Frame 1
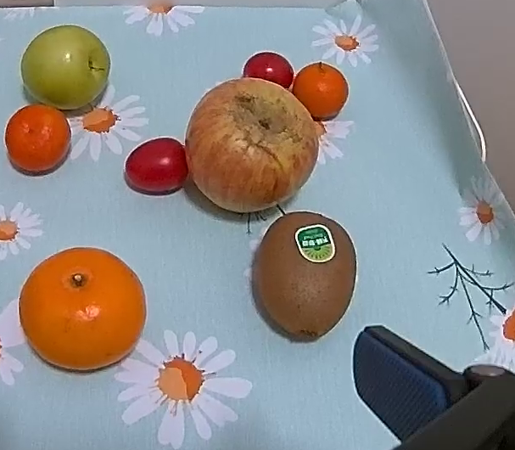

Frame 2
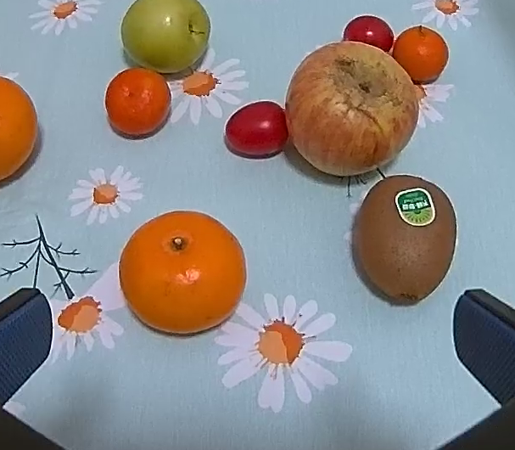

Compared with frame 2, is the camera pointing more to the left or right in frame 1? right
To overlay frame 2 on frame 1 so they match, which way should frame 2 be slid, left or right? left
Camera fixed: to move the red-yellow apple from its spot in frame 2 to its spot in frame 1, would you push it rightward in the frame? no
